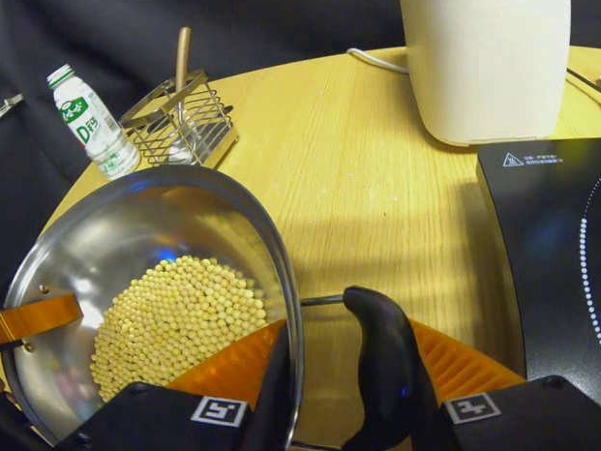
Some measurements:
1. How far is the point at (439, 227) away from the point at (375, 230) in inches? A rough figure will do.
Roughly 2 inches in a straight line.
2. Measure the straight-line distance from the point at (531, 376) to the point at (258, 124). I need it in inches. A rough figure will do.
~15 inches
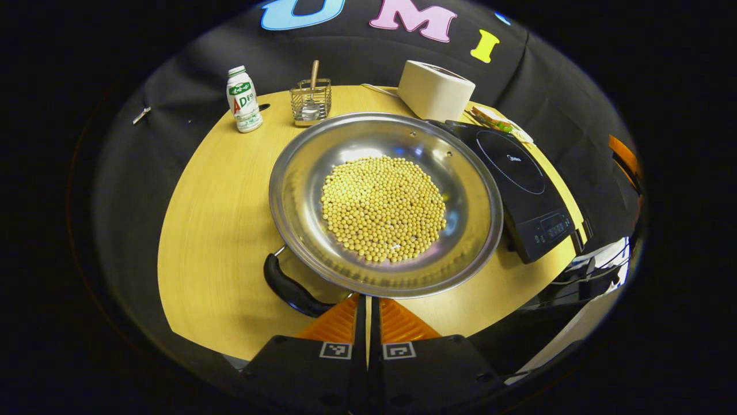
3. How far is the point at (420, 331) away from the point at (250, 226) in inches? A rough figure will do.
Roughly 10 inches in a straight line.
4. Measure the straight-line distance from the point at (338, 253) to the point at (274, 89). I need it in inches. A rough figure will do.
~30 inches
